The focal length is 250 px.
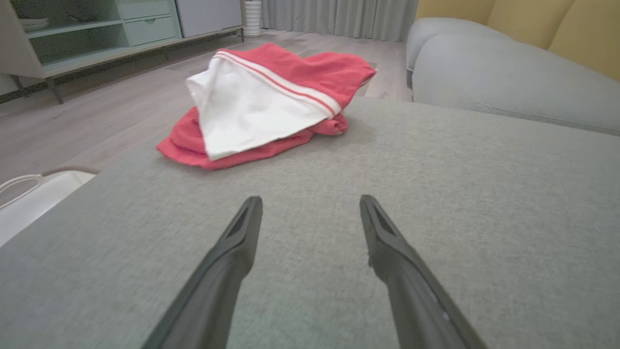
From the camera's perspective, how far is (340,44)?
2858 millimetres

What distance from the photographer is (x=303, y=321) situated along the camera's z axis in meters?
0.126

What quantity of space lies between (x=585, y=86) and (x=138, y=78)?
2.085 m

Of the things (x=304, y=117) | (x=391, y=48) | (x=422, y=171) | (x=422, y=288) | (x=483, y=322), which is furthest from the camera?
(x=391, y=48)

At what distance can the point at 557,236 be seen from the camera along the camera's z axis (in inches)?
6.39

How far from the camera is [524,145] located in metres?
0.261

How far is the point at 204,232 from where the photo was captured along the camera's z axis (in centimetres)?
17.0

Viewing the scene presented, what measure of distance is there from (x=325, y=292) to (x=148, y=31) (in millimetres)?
2109

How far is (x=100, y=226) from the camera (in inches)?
6.98

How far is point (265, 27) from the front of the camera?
11.692 ft

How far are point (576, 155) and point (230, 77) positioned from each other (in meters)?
0.372

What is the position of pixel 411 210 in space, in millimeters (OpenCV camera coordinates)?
(76, 27, 183)

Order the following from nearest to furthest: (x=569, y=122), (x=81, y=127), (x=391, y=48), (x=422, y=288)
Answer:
1. (x=422, y=288)
2. (x=569, y=122)
3. (x=81, y=127)
4. (x=391, y=48)

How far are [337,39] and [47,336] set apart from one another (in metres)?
3.535

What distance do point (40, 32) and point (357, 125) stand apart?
1728 mm

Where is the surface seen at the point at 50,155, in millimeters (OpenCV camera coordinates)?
(-967, -74, 881)

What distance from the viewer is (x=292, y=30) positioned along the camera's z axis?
137.98 inches

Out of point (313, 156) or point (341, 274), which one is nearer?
point (341, 274)

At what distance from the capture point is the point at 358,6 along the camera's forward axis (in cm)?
313.1

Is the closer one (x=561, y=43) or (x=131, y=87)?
(x=561, y=43)

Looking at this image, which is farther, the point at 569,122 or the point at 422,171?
the point at 569,122

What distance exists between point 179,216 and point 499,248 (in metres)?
0.223

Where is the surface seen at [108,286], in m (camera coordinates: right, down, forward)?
(-0.122, 0.067, 0.142)
